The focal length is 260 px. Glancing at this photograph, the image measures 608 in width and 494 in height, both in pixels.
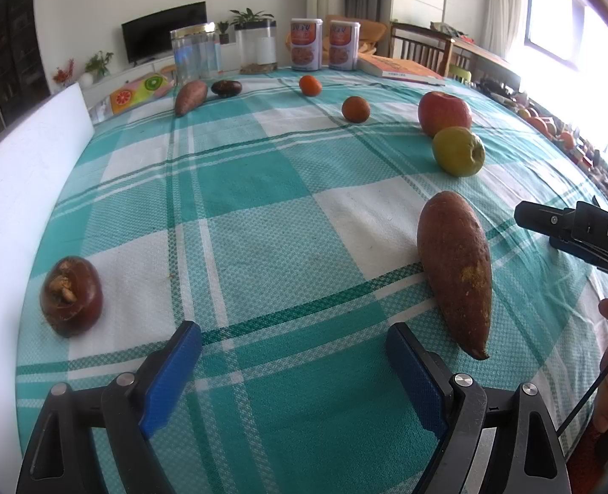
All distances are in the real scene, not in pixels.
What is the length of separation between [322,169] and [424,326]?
0.450 ft

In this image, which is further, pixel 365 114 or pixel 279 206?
pixel 365 114

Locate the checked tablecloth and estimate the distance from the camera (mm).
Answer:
(253, 212), 166 mm

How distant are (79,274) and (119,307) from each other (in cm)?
3.0

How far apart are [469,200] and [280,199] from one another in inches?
6.18

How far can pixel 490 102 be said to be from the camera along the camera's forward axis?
0.495 metres

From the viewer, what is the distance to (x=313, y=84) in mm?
314

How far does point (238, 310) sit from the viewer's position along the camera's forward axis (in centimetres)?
12.3

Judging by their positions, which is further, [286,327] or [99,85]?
[99,85]

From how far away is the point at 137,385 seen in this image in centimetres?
6.2

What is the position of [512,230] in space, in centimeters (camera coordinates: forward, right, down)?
(16.5, 17.2, -1.5)

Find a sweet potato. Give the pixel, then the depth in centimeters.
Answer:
(457,271), 10.8 centimeters

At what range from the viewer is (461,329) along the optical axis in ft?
0.329

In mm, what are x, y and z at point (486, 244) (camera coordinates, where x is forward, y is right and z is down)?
(111, 94, -2)

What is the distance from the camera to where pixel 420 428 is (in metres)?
0.086

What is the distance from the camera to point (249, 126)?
0.839ft

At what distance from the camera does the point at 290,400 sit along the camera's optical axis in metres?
0.096

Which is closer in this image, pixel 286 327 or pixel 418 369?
pixel 418 369

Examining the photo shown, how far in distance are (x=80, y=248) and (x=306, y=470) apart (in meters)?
0.201
